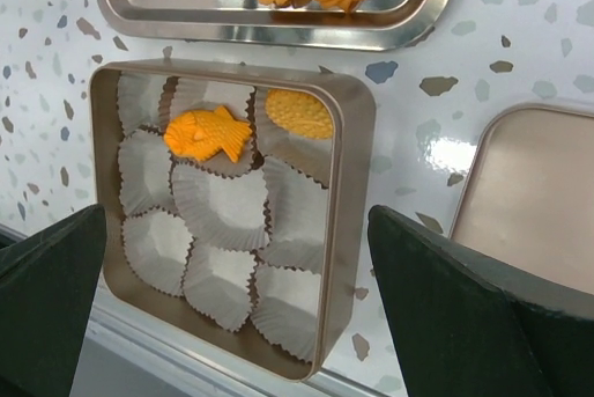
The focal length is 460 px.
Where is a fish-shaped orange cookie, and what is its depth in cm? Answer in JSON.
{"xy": [197, 135], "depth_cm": 31.1}
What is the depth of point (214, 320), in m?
0.34
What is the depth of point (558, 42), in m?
0.21
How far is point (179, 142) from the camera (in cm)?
31.2
